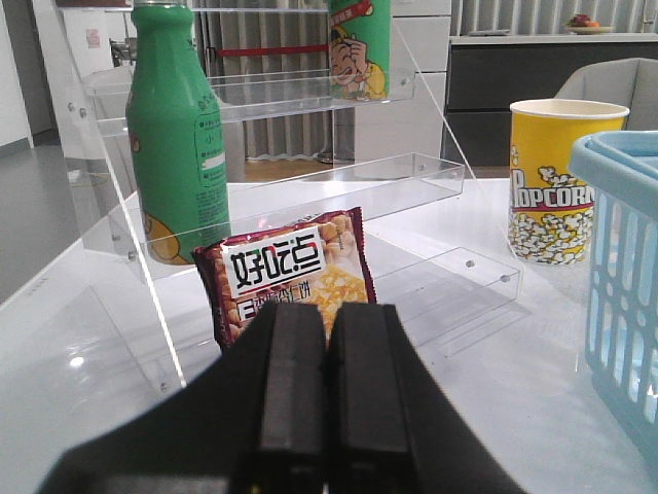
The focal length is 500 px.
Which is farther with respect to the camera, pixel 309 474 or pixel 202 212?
pixel 202 212

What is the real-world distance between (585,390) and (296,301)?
0.759 ft

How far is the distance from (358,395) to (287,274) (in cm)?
29.2

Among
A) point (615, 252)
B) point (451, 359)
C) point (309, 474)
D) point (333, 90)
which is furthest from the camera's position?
point (333, 90)

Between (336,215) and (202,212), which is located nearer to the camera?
(202,212)

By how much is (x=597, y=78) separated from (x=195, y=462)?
70.63 inches

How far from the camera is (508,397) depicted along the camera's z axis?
0.383m

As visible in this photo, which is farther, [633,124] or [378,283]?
[633,124]

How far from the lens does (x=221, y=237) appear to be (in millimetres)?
378

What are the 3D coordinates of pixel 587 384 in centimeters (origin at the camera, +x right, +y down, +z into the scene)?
(20.0, 12.4, 39.5)

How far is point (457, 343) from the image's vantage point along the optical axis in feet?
1.480

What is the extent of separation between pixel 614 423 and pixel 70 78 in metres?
0.498

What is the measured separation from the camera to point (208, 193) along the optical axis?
369mm

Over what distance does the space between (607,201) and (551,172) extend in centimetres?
22.4

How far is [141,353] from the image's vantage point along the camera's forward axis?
44.6 cm

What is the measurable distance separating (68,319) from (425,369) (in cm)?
50.2

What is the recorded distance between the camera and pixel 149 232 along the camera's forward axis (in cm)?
37.4

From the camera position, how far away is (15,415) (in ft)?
1.235

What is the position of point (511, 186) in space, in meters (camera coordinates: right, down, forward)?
(0.215, -0.044, 0.599)

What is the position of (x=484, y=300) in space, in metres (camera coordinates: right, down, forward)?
(0.160, 0.078, 0.522)

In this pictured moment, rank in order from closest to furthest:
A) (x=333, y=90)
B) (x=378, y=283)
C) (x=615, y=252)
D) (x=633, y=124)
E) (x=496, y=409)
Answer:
1. (x=615, y=252)
2. (x=496, y=409)
3. (x=333, y=90)
4. (x=378, y=283)
5. (x=633, y=124)

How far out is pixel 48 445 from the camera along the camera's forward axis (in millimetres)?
349

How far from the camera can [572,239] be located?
57.4 cm
